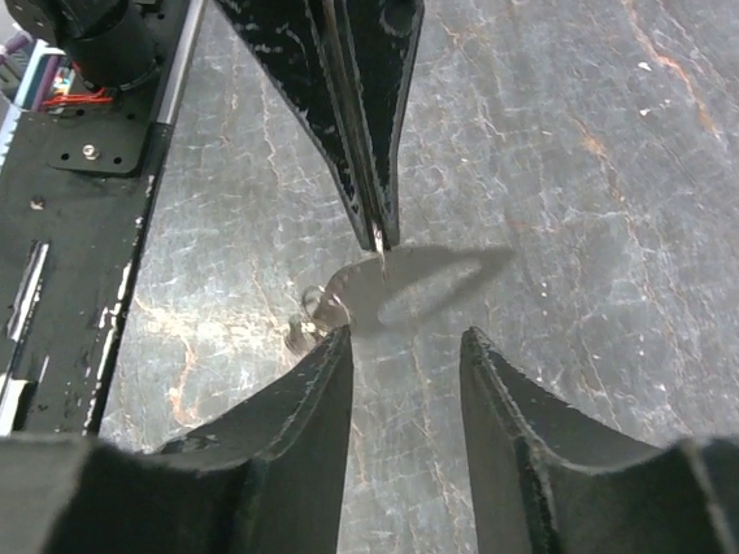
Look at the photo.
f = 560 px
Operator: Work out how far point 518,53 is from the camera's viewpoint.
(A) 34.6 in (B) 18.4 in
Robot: (B)
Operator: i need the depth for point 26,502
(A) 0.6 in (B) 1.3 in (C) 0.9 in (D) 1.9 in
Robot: (B)
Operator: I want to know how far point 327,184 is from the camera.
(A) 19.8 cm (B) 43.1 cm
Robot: (B)
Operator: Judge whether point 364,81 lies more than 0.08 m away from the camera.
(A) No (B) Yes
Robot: (B)
